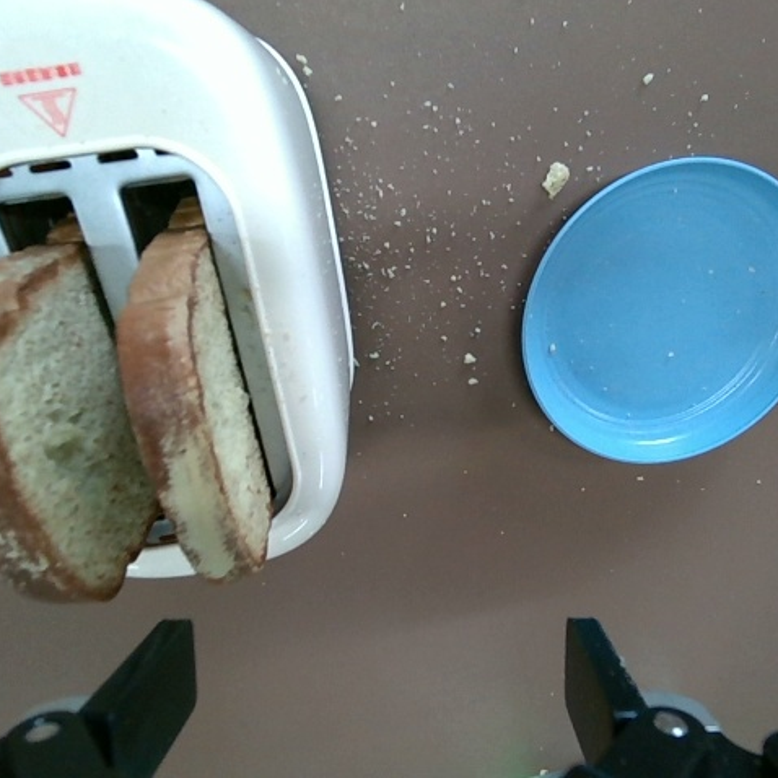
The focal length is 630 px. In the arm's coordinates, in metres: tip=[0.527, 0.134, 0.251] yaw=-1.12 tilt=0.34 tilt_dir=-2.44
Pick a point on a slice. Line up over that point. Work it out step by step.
Slice: pixel (43, 472)
Spot straight below the gripper: (367, 328)
Gap right in the image ≈ -0.095 m
Gap up in the image ≈ 0.031 m, ignoring height (the point only appears below the landing spot because of the viewpoint)
Image right, in the arm's axes = (cos(yaw), sin(yaw)) = (cos(-1.12), sin(-1.12)) = (0.436, -0.900)
Image up, in the arm's axes = (-sin(yaw), cos(yaw)) = (0.900, 0.436)
Move = gap right × image right + gap up × image up = -0.095 × (0.436, -0.900) + 0.031 × (0.900, 0.436) = (-0.014, 0.099) m
Goal = tip + move = (0.527, 0.134) + (-0.014, 0.099) = (0.513, 0.233) m
Distance to move = √((-0.014)² + 0.099²) = 0.100 m
Lined up before moving (within 0.02 m)? 0.100 ≥ 0.02, so no
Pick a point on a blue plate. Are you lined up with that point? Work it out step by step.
Blue plate: pixel (674, 310)
Spot straight below the gripper: (367, 328)
Gap right in the image ≈ 0.200 m
Gap up in the image ≈ 0.003 m
Image right, in the arm's axes = (cos(yaw), sin(yaw)) = (cos(-1.12), sin(-1.12)) = (0.436, -0.900)
Image up, in the arm's axes = (-sin(yaw), cos(yaw)) = (0.900, 0.436)
Move = gap right × image right + gap up × image up = 0.200 × (0.436, -0.900) + 0.003 × (0.900, 0.436) = (0.090, -0.179) m
Goal = tip + move = (0.527, 0.134) + (0.090, -0.179) = (0.617, -0.045) m
Distance to move = √(0.090² + (-0.179)²) = 0.200 m
Lined up (within 0.02 m)? 0.200 ≥ 0.02, so no
